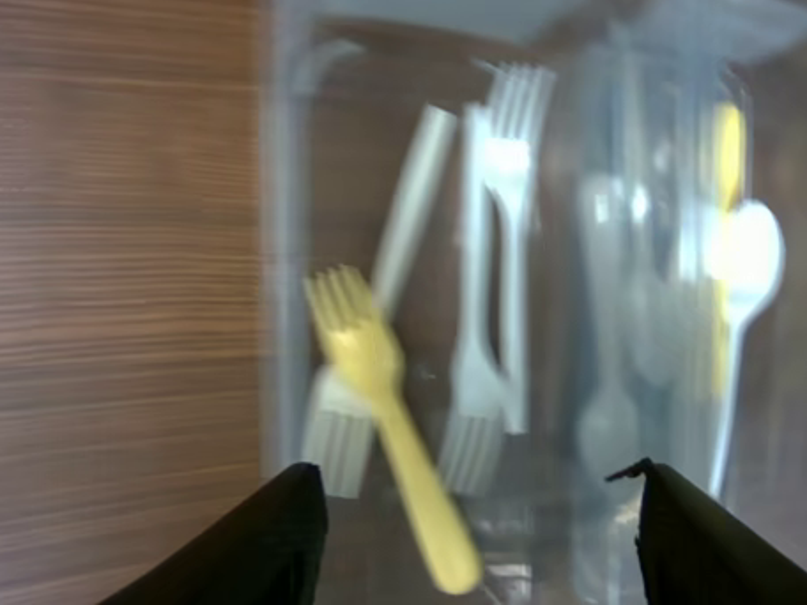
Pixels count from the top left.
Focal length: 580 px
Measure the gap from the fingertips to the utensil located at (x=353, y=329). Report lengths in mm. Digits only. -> 163
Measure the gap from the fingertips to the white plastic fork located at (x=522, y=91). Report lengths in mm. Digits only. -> 219
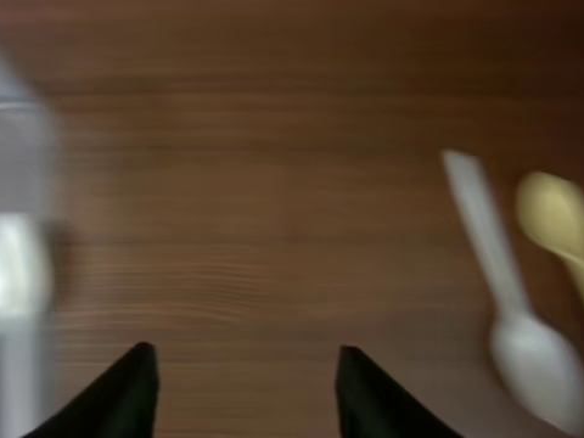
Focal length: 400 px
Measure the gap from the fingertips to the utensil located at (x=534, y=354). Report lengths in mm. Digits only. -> 224
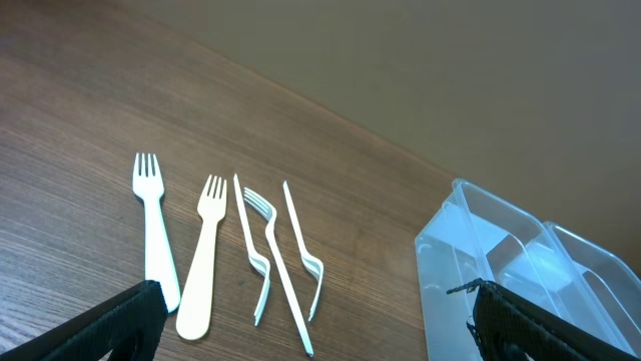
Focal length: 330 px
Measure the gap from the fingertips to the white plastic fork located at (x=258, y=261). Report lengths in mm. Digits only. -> 203
